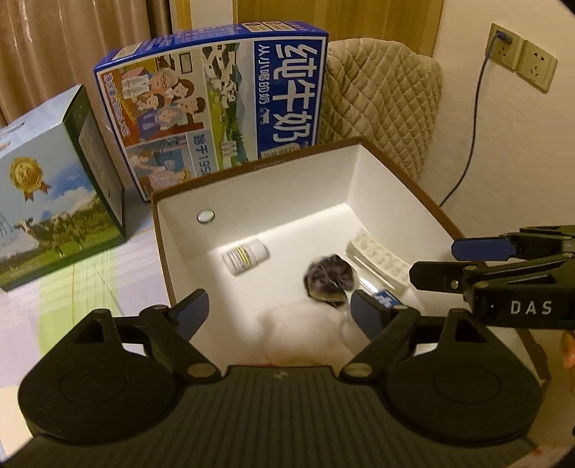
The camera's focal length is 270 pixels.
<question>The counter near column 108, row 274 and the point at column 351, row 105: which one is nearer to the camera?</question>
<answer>the counter near column 108, row 274</answer>
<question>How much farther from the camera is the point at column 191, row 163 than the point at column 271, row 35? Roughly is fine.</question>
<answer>around 0.11 m</answer>
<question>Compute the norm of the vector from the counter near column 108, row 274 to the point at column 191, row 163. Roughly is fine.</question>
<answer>around 0.19 m</answer>
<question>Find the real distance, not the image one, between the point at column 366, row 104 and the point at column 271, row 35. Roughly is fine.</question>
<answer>around 0.26 m</answer>
